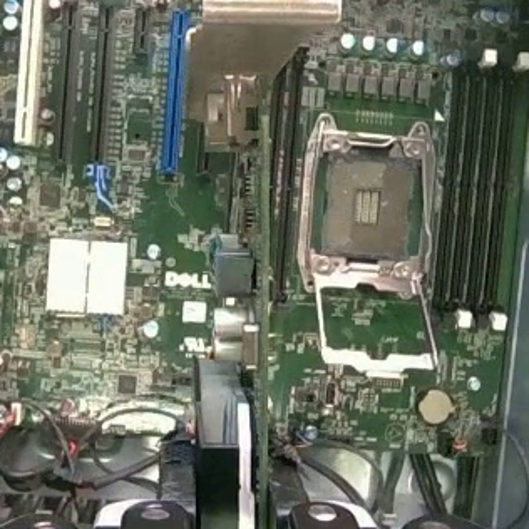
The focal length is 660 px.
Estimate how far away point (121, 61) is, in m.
0.375
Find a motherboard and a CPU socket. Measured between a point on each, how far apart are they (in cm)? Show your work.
Motherboard: pixel (134, 231), depth ~ 37.9 cm
CPU socket: pixel (369, 181), depth ~ 38.0 cm
Difference in the image plane ~ 13.8 cm
Depth difference = 38.0 - 37.9 = 0.1 cm
Straight-line distance = sqrt(difference in the image plane**2 + depth difference**2) = sqrt(13.8**2 + 0.1**2) = 13.8 cm
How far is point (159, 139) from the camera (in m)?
0.378
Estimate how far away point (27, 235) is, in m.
0.378
